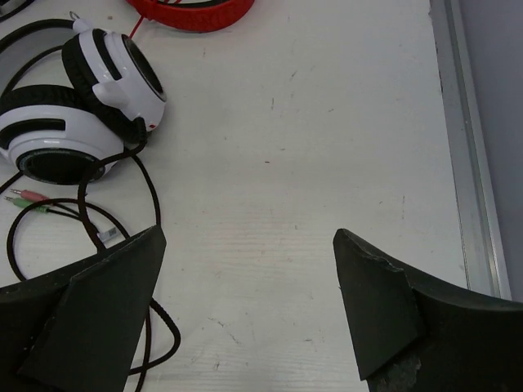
Laterally, the headphones near x=116, y=77 lies away from the gripper tips by 11.1 centimetres left.
The Euclidean distance from the gripper fingertips to the metal rail near x=470, y=147 is 30.4 centimetres.
The remaining forward travel before the fingers are even with the headphones near x=116, y=77 is 15.4 centimetres.
